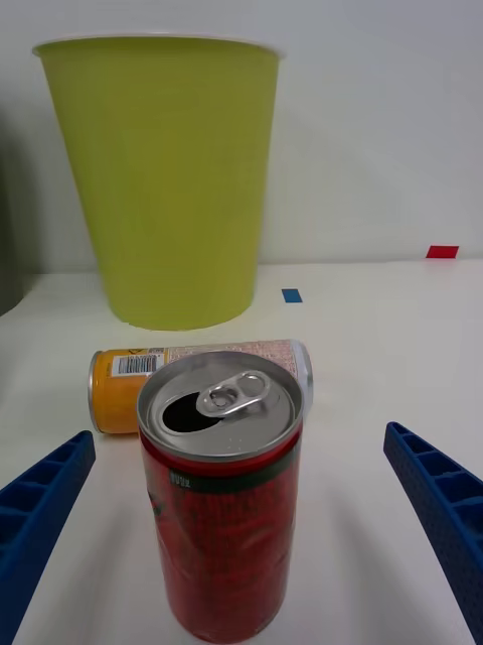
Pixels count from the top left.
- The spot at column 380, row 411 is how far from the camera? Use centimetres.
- 27.3 cm
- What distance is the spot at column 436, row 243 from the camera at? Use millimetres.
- 544 mm
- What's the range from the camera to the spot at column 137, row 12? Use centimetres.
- 38.7 cm
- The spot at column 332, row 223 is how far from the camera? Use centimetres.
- 51.6 cm
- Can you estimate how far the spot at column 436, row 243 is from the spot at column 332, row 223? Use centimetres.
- 15.5 cm
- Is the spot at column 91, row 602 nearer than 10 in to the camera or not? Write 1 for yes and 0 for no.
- 1
